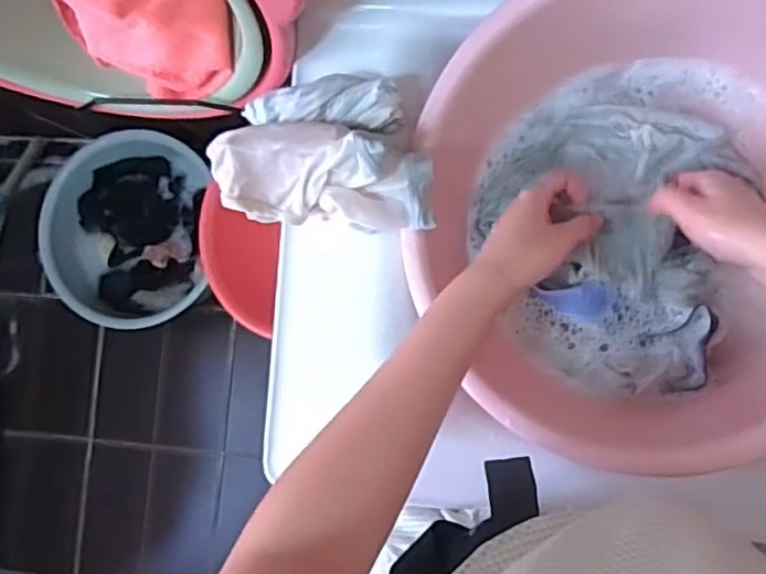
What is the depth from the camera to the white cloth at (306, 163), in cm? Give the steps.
Edges: (206, 156), (426, 157)
Actual span across the view: about 16.2 cm
Apparent span = sqrt((426 - 206)^2 + (157 - 156)^2) = 220 px
Focal length: about 670 px
Distance = focal length * actual span / apparent span = 670 * 16.2 / 220 = 49.3 cm
